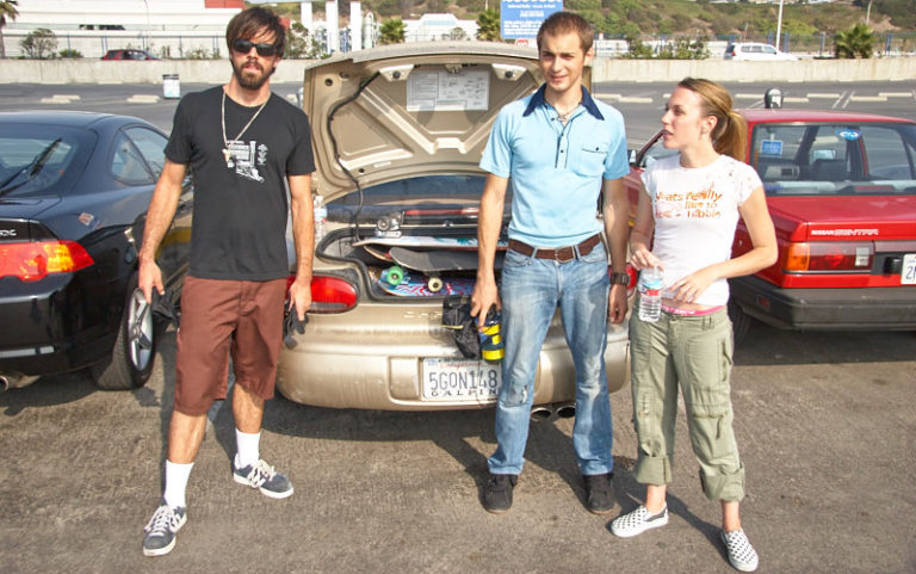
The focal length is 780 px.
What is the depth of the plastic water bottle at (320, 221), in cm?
392.6
